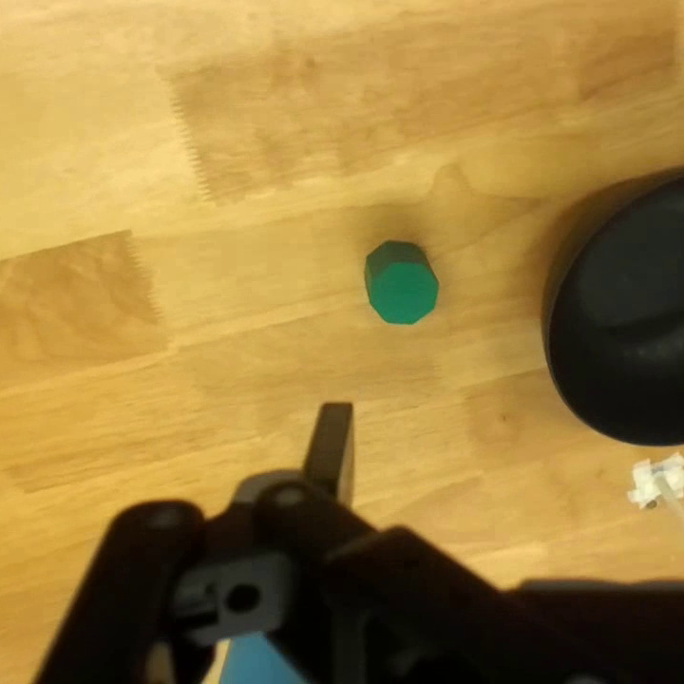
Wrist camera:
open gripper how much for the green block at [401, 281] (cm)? around 3.8 cm
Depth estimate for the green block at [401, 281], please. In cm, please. around 37.9 cm
